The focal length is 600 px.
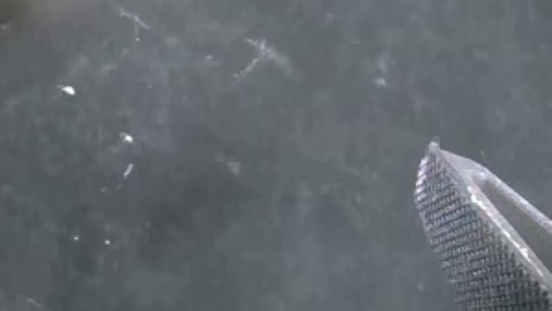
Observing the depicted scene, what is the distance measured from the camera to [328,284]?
25.7 centimetres

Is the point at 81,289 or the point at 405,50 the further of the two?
the point at 405,50

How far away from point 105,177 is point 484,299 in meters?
0.184

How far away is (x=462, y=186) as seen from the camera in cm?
11.0

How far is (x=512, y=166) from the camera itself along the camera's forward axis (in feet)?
0.984

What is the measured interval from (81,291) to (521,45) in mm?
247

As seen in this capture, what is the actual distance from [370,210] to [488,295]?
0.172 metres

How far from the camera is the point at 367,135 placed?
0.290 metres

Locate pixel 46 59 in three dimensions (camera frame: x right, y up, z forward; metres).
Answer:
(-0.108, 0.046, 0.269)

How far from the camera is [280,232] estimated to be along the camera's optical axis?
26.1cm

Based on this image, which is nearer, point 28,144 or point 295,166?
point 28,144

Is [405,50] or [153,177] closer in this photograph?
[153,177]

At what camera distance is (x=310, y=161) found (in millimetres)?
278

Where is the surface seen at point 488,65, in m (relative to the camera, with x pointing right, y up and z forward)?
(0.100, 0.043, 0.321)

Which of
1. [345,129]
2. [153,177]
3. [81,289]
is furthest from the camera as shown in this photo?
[345,129]

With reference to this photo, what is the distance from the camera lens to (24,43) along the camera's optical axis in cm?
27.0

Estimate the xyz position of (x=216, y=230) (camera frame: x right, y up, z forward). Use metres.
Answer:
(-0.026, -0.032, 0.255)

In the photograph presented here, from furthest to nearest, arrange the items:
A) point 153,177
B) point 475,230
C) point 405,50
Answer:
point 405,50
point 153,177
point 475,230

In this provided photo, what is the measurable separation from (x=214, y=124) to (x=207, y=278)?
0.072 metres

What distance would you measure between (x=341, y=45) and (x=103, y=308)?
170 millimetres

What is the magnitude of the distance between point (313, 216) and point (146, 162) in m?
0.077

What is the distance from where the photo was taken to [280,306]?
0.815ft

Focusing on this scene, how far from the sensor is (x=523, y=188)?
297mm
